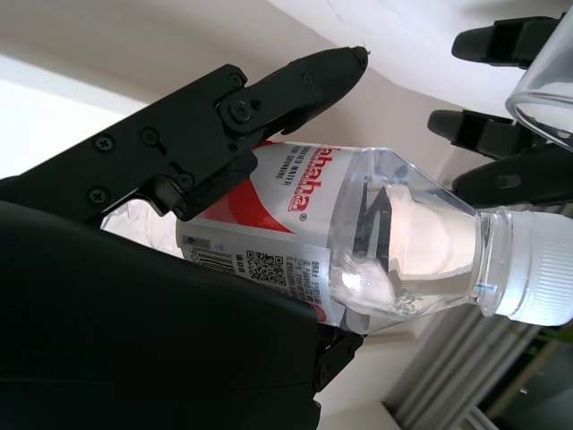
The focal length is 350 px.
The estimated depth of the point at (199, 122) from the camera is 8.0 cm.
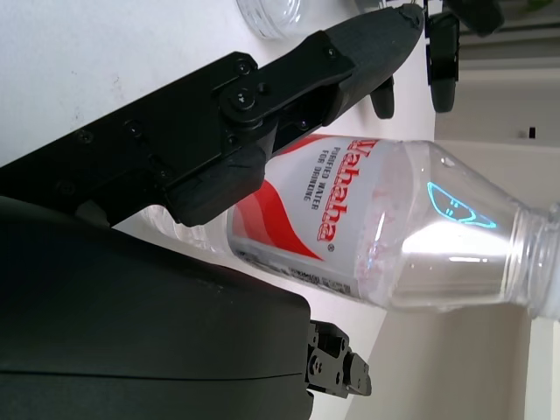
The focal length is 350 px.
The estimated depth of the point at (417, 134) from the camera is 60.2 cm.
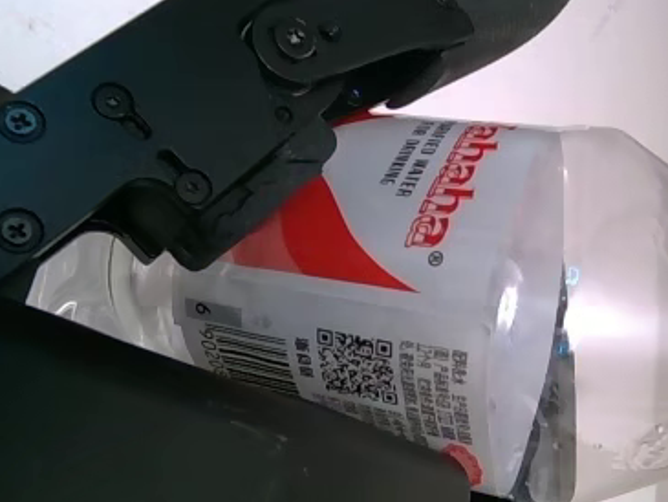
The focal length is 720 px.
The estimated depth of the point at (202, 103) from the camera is 8.2 cm.
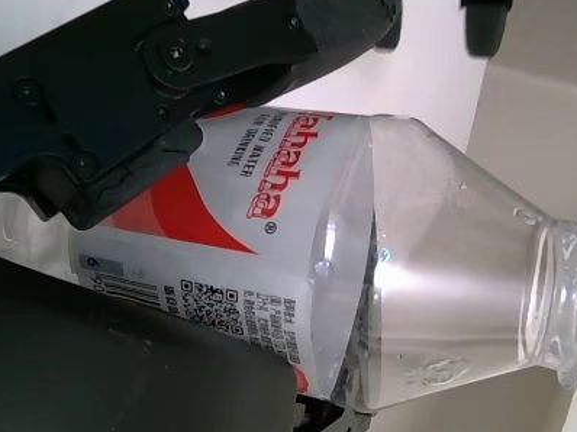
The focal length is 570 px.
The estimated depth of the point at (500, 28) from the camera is 29.5 cm.
